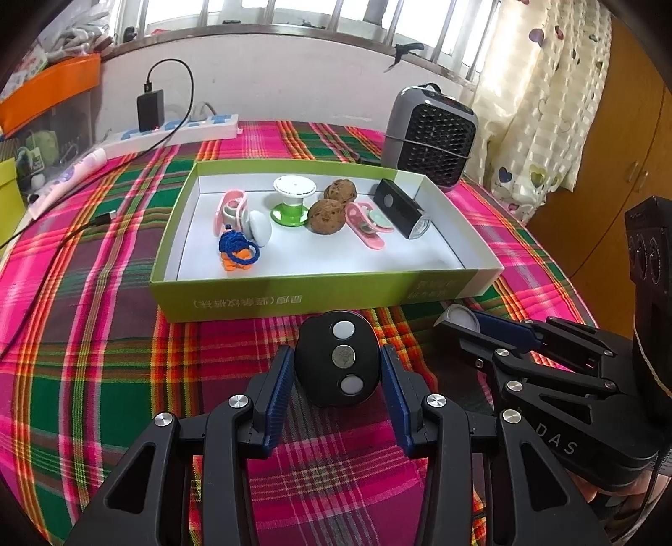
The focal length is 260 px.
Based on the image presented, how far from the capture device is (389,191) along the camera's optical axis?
237mm

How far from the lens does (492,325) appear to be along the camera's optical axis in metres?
0.144

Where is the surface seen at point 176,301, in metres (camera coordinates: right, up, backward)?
(-0.082, -0.008, -0.115)

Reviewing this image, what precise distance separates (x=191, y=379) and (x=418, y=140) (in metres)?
0.313

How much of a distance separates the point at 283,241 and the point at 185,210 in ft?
0.271

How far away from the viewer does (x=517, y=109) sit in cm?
46.3

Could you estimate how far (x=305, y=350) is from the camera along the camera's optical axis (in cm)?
11.8

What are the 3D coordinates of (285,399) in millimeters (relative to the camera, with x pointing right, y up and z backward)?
(-20, -46, -96)

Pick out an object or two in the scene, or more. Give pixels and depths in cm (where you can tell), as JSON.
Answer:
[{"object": "green box", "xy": [294, 298], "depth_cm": 13.8}, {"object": "black lamp", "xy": [401, 208], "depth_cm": 22.6}, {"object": "white-and-green spool", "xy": [292, 198], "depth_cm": 18.3}, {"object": "curtain", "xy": [542, 105]}, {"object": "black oval remote", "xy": [338, 361], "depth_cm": 11.4}, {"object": "trailing cable", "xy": [63, 240]}]

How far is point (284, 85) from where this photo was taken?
422 mm

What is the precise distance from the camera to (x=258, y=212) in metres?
0.171

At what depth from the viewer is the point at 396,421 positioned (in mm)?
81

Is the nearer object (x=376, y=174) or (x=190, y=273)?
(x=190, y=273)

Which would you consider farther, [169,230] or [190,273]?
[190,273]

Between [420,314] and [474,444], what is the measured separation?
116mm

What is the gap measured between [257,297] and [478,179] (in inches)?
31.06

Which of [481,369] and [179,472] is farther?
[481,369]

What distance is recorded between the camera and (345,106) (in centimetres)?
49.5
